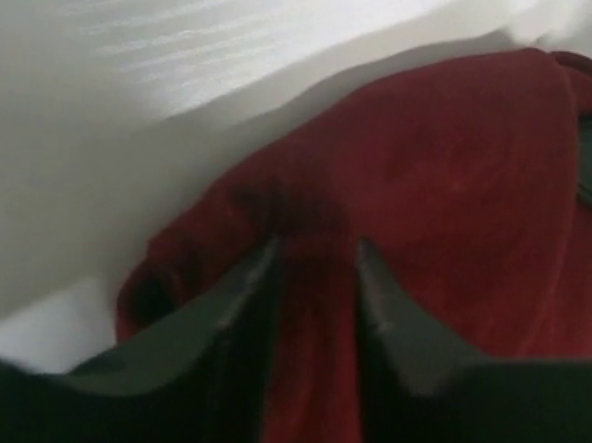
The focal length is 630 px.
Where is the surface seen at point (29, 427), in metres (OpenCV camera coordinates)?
(-0.017, 0.013, 0.043)

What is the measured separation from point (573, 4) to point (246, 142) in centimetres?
15.5

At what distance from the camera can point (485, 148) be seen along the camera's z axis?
0.175m

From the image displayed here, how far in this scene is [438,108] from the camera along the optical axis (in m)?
0.171

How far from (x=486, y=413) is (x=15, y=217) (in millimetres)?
112

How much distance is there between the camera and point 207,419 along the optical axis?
0.080 metres

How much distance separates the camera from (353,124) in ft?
0.525

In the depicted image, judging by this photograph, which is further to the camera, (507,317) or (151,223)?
(507,317)

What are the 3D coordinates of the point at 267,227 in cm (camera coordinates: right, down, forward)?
(-0.7, 0.1, 15.0)

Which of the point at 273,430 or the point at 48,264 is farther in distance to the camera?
the point at 273,430

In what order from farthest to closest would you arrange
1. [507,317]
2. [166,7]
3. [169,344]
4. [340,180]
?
[507,317] → [340,180] → [166,7] → [169,344]

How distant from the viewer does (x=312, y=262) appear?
0.512ft

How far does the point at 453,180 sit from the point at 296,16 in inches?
2.45

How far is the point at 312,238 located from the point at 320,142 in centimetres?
2.4

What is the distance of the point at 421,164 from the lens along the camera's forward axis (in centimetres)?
16.7

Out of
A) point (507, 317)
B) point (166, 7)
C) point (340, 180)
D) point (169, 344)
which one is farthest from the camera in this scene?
point (507, 317)

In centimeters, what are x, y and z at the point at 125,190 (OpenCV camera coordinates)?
(-3.7, -0.7, 14.0)

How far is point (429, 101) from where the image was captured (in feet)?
0.559

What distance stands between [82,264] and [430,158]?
9.1 cm

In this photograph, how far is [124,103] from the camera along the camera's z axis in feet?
0.430

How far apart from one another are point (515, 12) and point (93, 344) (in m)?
0.168

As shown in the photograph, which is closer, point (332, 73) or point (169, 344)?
point (169, 344)

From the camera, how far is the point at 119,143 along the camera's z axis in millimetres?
134
